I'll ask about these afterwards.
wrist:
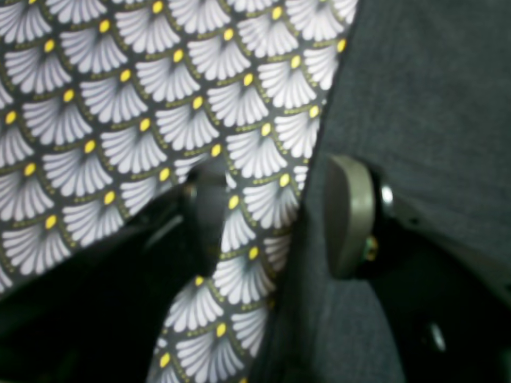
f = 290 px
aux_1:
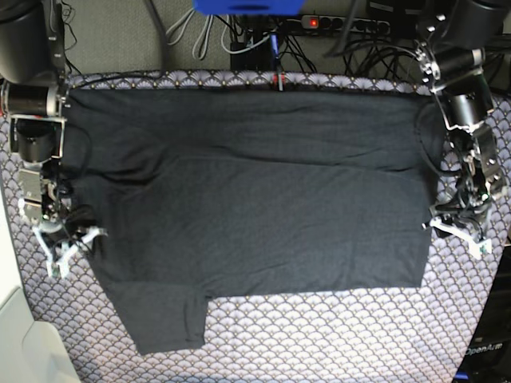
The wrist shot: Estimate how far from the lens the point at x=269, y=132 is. 14.9 cm
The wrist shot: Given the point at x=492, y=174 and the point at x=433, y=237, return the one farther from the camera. the point at x=492, y=174
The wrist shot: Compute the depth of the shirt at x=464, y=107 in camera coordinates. 14.8 cm
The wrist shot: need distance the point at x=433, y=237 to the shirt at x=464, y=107 12.0 cm
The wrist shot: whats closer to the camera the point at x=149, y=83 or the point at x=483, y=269 the point at x=483, y=269
